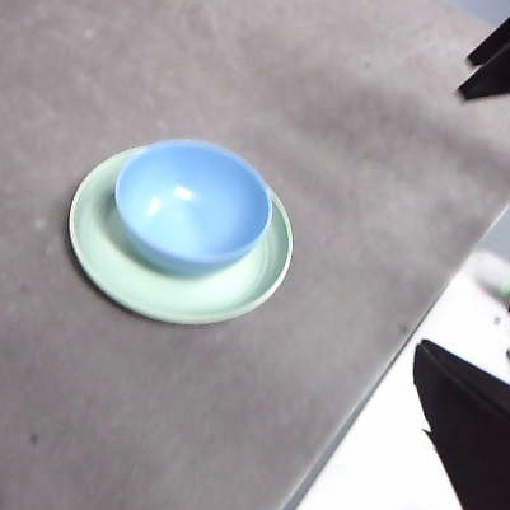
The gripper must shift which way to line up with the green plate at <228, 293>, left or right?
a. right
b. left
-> a
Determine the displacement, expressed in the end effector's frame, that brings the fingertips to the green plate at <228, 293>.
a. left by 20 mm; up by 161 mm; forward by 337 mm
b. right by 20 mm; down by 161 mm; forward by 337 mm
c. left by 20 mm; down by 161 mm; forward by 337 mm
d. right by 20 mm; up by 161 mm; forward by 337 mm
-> b
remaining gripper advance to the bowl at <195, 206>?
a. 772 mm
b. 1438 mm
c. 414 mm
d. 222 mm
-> c
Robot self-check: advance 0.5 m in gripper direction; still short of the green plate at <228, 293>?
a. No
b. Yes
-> a
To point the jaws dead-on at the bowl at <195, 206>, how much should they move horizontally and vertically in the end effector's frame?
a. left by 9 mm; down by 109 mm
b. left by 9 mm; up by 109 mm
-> a
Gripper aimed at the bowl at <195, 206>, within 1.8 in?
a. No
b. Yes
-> a
